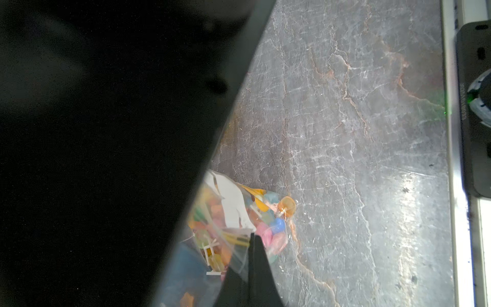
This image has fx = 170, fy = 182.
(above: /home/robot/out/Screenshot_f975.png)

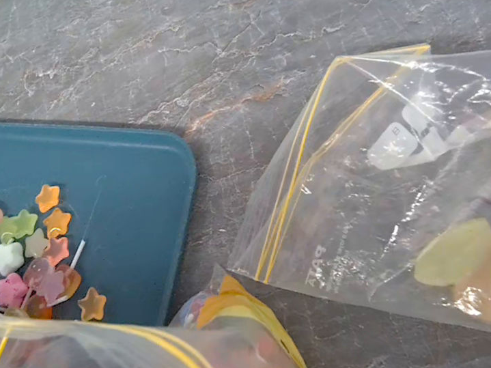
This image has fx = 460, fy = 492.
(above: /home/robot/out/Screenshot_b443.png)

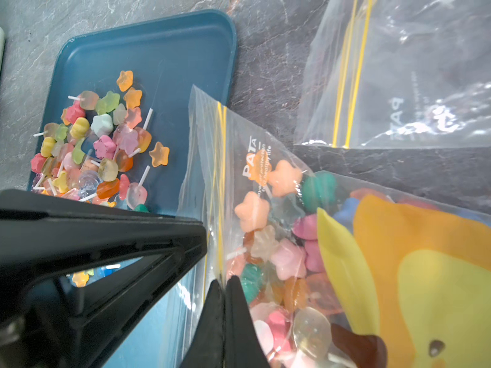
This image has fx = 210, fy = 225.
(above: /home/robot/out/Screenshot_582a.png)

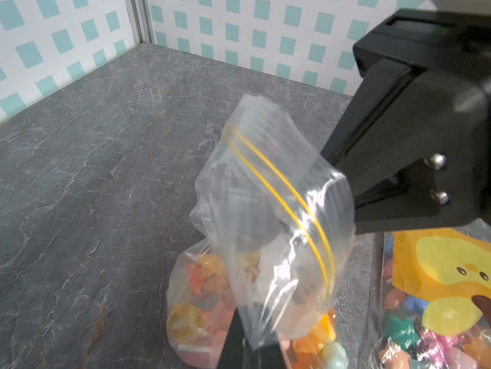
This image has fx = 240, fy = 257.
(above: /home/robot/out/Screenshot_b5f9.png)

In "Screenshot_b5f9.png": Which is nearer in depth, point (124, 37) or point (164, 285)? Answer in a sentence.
Of point (124, 37) and point (164, 285), nearest the camera position is point (164, 285).
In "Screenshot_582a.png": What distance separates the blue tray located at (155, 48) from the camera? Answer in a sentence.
From the look of it, the blue tray located at (155, 48) is 20.4 cm from the camera.
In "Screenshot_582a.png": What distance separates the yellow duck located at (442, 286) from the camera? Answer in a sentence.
The camera's distance to the yellow duck located at (442, 286) comes out to 10.7 cm.
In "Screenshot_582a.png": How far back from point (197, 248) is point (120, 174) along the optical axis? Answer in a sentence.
Measured from the camera, point (120, 174) sits behind point (197, 248) by 9.4 cm.
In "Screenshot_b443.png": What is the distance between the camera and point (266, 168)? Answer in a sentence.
The estimated depth of point (266, 168) from the camera is 32.3 cm.
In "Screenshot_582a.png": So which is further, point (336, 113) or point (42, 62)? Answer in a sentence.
When point (336, 113) and point (42, 62) are compared by camera distance, the farther is point (42, 62).
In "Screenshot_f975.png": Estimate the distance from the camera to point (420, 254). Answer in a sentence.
Relative to the camera, point (420, 254) sits at a depth of 17.6 cm.
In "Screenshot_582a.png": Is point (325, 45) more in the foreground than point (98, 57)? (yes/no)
yes
